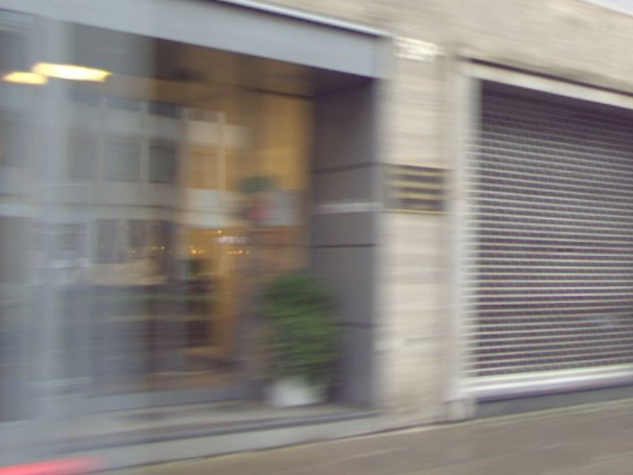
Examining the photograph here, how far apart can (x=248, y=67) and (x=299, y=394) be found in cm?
253

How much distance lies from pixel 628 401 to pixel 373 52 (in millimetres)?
3854

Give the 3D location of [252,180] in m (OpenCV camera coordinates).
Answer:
(-0.49, -0.44, 7.38)

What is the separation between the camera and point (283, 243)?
8161 millimetres

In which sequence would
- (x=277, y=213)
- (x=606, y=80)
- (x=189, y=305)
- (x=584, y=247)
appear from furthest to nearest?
(x=584, y=247), (x=189, y=305), (x=606, y=80), (x=277, y=213)

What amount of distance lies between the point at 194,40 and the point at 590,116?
420 cm

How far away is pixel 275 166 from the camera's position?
8.41 metres

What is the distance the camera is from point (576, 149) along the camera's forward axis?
8.31 meters

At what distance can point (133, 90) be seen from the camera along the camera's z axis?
10.6 metres

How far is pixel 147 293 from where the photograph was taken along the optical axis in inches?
361

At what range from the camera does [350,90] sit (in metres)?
7.20

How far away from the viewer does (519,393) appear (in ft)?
24.4

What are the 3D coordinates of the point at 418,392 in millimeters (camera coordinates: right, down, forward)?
(792, 1148, 6873)

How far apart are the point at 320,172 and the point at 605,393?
3.31 m

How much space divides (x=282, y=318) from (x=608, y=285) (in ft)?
11.5

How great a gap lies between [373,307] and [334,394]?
829mm

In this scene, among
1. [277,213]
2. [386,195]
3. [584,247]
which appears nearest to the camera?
[386,195]

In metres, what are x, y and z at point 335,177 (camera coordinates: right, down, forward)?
(0.17, -0.46, 7.33)

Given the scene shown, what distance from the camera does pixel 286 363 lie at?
22.9 ft

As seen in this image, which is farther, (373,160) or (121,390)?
(121,390)

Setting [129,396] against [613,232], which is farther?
[613,232]

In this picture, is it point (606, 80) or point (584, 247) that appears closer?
point (606, 80)

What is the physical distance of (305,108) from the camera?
7589 millimetres
